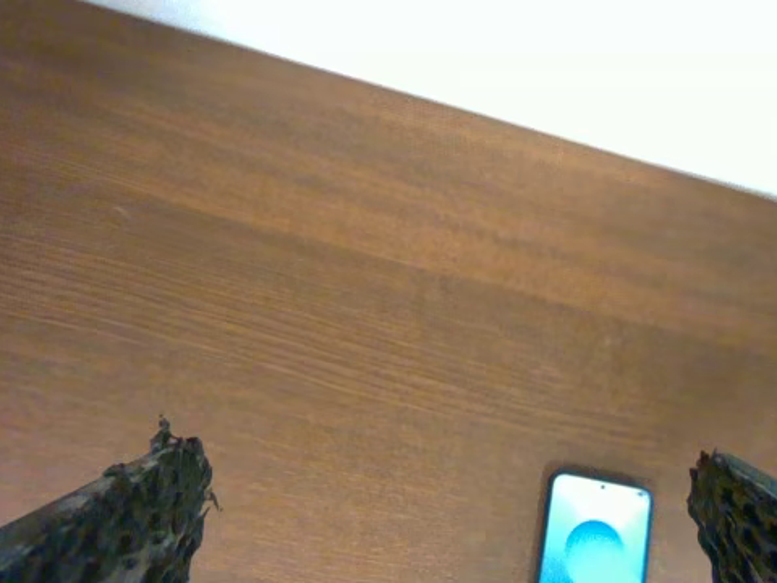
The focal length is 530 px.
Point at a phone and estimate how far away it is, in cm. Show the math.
Position in the image: (594, 543)
Endpoints: (543, 525), (648, 536)
Size in pixels = sqrt((648 - 543)^2 + (536 - 525)^2) = 106 px
Real size: about 7.6 cm
Depth = focal length * real size / size in pixels = 530 * 7.6 / 106 = 38.0 cm
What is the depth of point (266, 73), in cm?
43.5
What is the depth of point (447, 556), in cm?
35.7
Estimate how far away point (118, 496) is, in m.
0.073
